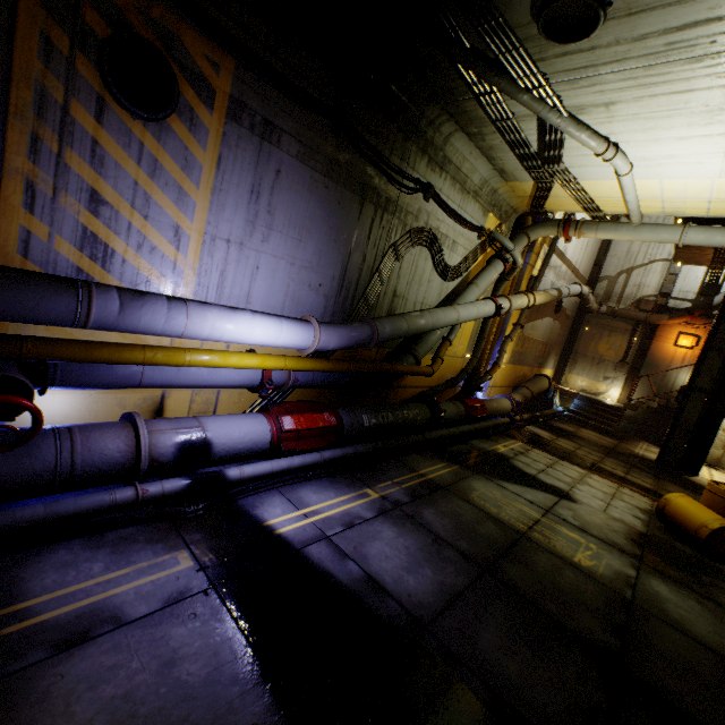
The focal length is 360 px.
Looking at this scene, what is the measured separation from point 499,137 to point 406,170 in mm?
2226

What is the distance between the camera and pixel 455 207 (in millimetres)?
9547

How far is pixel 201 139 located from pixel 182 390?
11.9 ft

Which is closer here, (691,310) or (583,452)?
(583,452)

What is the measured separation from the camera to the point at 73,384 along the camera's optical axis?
4.10 m

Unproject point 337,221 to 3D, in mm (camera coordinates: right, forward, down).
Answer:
(-486, 6918, -2692)

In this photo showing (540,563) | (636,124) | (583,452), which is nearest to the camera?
(540,563)

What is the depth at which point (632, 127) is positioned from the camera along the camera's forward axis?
6.49 meters

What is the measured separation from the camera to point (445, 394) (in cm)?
1243

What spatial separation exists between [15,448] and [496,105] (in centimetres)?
869

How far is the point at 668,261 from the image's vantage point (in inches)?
739

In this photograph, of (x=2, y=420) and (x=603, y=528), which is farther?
(x=603, y=528)

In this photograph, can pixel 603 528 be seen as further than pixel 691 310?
No

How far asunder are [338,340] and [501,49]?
16.3ft

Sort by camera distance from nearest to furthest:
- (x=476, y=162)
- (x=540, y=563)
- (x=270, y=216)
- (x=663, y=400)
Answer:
(x=540, y=563), (x=270, y=216), (x=476, y=162), (x=663, y=400)

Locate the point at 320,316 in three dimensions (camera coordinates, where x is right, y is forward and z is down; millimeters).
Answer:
(-859, 7332, -928)

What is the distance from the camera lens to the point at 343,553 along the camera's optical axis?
172 inches

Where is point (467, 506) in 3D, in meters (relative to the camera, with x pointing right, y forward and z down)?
(1.83, 6.34, 2.52)

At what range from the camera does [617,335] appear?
20047mm

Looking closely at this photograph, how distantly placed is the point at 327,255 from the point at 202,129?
281 cm

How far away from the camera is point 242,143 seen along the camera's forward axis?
529cm

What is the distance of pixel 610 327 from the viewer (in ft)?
66.6

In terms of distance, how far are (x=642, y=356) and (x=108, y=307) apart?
76.7 feet
